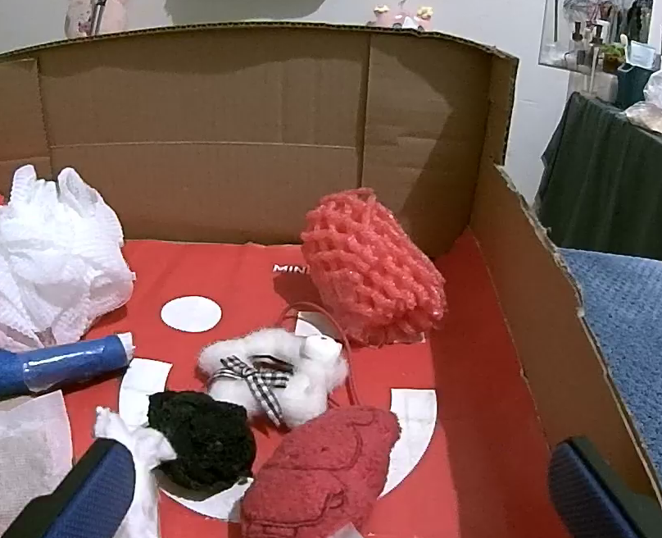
Estimate the distance between the camera and the surface at (591,172). Tell me briefly. -> Estimated at 951 millimeters.
how about the surface at (546,125), is it farther than 700 millimeters from the camera
(yes/no) -> Yes.
Seen from the camera, which is farther off, the surface at (145,157) or the surface at (45,531)? Answer in a sentence. -> The surface at (145,157) is farther.
I need the actual distance from the surface at (591,172) to the surface at (210,179), not the on-screen one. Tell me briefly. -> Straight line: 917 millimeters.
